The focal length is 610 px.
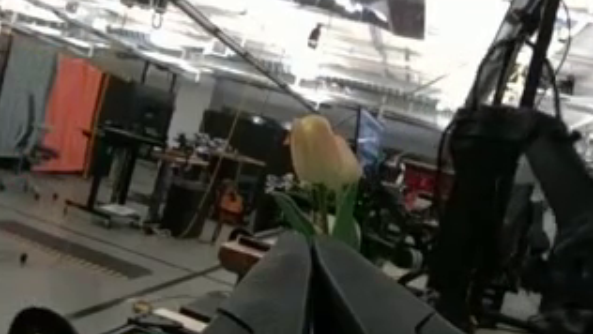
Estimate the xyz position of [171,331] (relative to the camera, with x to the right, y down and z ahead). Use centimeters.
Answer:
(-17.4, 22.7, 83.4)

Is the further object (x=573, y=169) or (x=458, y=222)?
(x=458, y=222)

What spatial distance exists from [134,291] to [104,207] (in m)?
1.80

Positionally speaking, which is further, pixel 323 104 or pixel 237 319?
pixel 323 104

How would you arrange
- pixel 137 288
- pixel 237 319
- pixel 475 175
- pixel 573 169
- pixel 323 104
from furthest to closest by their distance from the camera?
pixel 323 104 > pixel 137 288 > pixel 475 175 > pixel 573 169 > pixel 237 319

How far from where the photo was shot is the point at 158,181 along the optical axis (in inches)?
211.21

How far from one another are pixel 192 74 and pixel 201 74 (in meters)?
0.08

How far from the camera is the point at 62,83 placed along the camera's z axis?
5315 millimetres

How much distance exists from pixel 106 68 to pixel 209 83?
37.20 inches

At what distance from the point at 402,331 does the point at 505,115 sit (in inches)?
27.07

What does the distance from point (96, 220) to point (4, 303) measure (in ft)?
7.45

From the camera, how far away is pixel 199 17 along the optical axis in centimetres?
527.6

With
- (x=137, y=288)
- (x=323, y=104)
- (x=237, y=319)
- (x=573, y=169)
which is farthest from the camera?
(x=323, y=104)

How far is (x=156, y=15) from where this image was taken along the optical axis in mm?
5272

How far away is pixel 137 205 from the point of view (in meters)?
5.39

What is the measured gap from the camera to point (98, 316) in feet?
10.42

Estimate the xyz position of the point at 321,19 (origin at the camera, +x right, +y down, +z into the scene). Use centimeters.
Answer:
(21.0, -128.1, 529.7)

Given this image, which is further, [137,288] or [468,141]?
[137,288]

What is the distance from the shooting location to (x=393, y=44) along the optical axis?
532.3 centimetres

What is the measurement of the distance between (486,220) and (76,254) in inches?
155.29

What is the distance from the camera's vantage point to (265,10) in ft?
17.20

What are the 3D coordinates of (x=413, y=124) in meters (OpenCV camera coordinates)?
(1.000, -0.365, 5.319)

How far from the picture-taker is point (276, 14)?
17.286 feet
